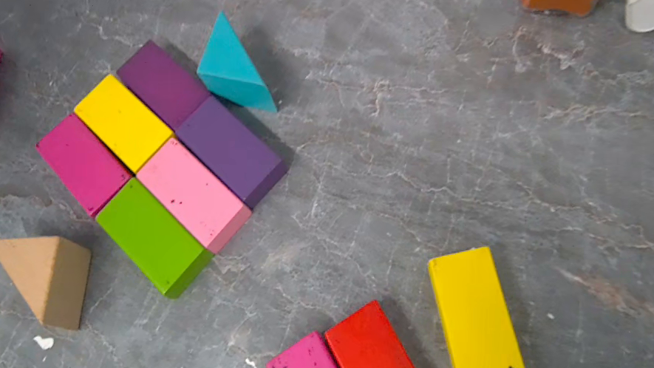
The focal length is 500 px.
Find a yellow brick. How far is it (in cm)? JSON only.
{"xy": [482, 341], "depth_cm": 22.7}
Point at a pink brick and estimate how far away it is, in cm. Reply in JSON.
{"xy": [72, 150], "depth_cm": 28.4}
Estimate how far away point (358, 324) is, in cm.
23.5
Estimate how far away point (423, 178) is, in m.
0.273
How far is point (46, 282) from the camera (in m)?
0.243
